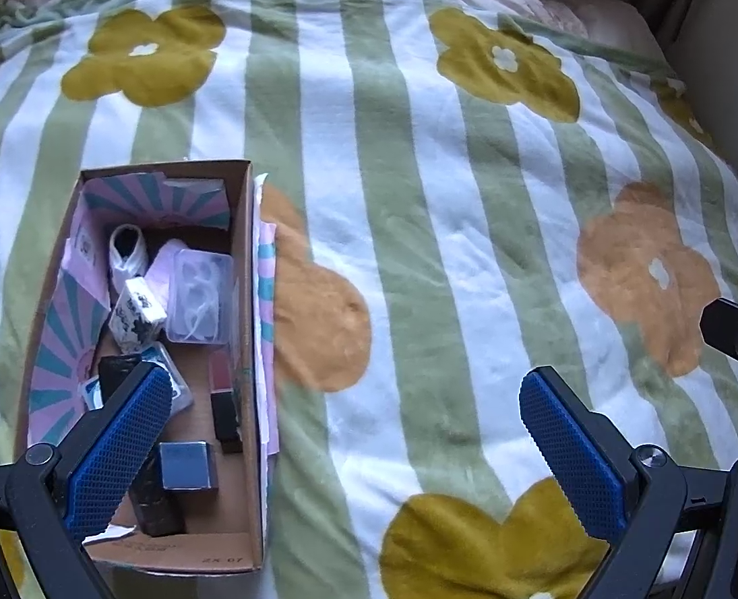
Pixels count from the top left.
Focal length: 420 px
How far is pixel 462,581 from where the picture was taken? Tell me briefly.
The z-distance from the camera to pixel 462,581 is 0.290 m.
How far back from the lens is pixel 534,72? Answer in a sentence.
As far as I can tell, pixel 534,72 is 0.574 m from the camera.
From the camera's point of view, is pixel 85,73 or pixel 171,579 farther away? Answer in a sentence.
Between pixel 171,579 and pixel 85,73, the object deeper in the scene is pixel 85,73.
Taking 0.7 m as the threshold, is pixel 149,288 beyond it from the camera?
no
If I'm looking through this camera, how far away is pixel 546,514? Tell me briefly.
The depth of pixel 546,514 is 0.316 m.
